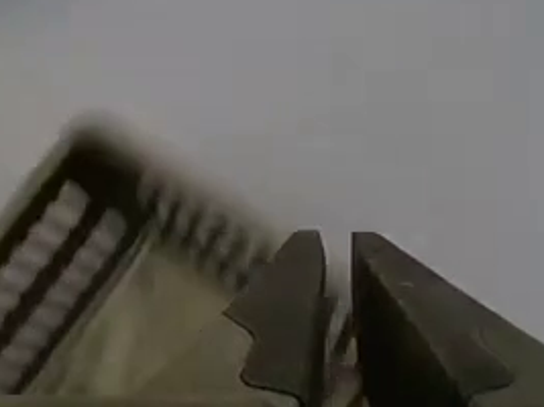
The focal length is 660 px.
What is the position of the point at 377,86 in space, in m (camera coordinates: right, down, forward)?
(0.036, -0.040, 0.224)

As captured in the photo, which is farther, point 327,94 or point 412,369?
point 327,94

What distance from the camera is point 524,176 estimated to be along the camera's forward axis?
21.1 cm

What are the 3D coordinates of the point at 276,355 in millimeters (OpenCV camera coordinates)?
(0, 15, 66)

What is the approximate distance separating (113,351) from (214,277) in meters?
0.040

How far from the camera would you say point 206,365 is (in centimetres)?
6.4

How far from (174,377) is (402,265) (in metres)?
0.039

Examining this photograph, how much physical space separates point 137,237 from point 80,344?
1.52 inches

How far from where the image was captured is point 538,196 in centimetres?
20.9

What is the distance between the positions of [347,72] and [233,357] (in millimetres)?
175

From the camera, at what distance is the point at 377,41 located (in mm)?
229

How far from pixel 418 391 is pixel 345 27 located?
0.181 metres

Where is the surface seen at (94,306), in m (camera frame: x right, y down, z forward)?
(-0.058, 0.033, 0.219)

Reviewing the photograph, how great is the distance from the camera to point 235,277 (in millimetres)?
215

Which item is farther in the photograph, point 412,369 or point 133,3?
point 133,3

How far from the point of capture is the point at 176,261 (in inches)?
8.65

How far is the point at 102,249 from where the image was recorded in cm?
22.0

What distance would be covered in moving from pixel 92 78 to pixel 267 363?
193mm

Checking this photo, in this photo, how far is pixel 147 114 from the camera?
0.230 m

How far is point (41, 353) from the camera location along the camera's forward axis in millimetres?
215
